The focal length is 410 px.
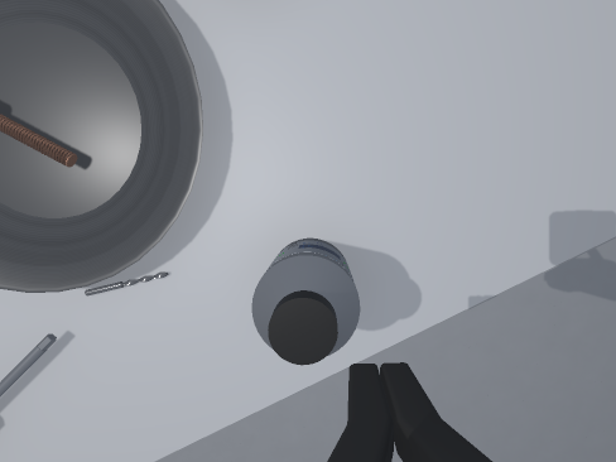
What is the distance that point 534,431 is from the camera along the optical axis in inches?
42.35

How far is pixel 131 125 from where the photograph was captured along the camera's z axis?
10.87 inches

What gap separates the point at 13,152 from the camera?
0.281 m

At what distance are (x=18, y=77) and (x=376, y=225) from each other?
25.1cm

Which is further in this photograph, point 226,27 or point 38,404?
point 38,404

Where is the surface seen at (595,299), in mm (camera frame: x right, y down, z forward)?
(766, 184, 1036)

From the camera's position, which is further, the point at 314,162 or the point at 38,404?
the point at 38,404

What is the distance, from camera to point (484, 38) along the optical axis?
0.875 ft

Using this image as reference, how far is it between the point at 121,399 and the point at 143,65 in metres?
0.231

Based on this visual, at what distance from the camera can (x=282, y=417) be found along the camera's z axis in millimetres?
1096

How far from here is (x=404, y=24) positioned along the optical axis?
268 mm

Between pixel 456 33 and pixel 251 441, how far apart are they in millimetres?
1127

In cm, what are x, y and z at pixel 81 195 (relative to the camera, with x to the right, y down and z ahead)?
(-15.1, -2.3, 28.2)

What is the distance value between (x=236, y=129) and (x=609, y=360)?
1.235 metres

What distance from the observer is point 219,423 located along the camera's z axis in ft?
0.977

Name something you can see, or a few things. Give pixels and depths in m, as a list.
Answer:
- plate (66,86): 0.275 m
- bottle (306,303): 0.171 m

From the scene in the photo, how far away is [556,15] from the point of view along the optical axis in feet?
0.865
